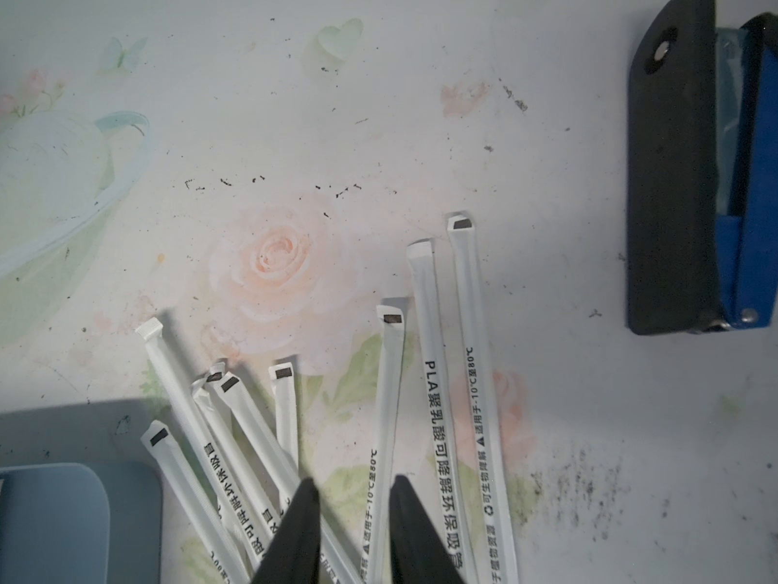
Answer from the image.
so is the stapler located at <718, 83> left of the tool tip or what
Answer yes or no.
no
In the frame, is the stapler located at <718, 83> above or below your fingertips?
Above.
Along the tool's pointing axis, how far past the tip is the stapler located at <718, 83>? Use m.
Approximately 0.132 m.
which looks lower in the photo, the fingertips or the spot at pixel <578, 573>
The spot at pixel <578, 573>.
